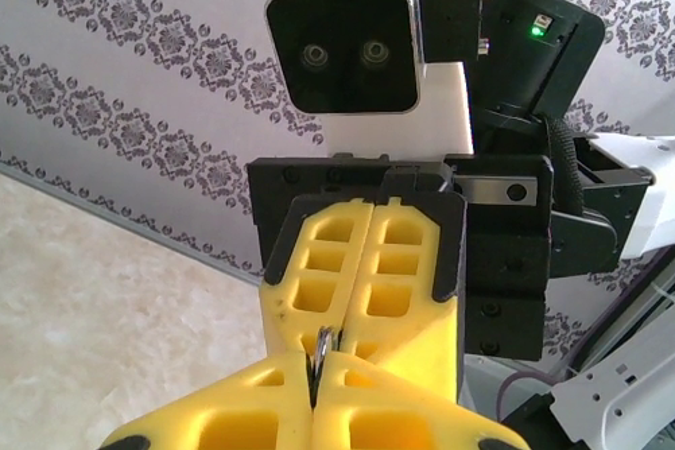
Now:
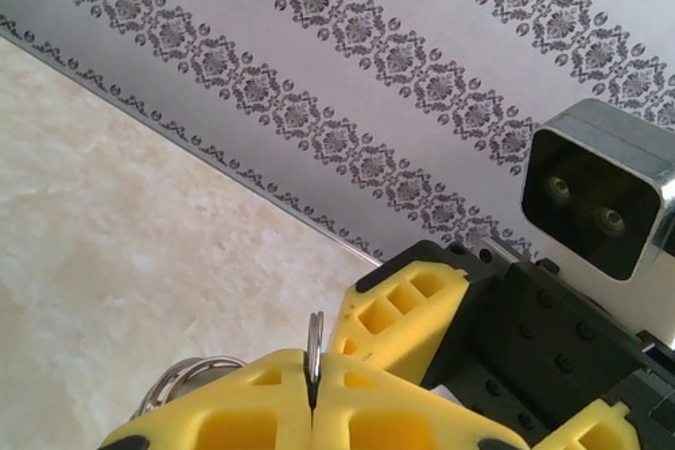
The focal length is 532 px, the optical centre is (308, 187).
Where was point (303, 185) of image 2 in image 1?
[237, 241]
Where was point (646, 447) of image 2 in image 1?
moved
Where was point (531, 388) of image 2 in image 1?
hidden
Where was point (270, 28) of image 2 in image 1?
[179, 96]
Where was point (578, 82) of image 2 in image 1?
hidden
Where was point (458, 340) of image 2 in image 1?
hidden
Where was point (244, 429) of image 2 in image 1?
on the gripper
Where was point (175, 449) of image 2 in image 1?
on the gripper
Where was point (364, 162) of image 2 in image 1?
hidden
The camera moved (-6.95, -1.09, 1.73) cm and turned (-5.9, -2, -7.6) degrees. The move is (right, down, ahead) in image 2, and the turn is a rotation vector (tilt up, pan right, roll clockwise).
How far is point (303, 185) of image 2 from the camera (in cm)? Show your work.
Same point in image 1: (237, 241)
Lens distortion: small
With the camera's turn undone = (237, 241) rotated by (5.9, 2, 7.6) degrees = (253, 178)
Parallax in x = 253 - 303 = -50 px
Pixels from centre = 253 - 308 = -55 px
Depth = (focal length × move right - pixels from centre × move ahead) / parallax = (532 × (-6.95) - (-55) × 1.73) / (-50) = (-3697.4 - (-95.15)) / (-50) = -3602.25 / (-50) = 72.0 cm
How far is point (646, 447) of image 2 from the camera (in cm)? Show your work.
Same point in image 1: it moved, so can't triangulate
Estimated depth ≈ 13.8 cm
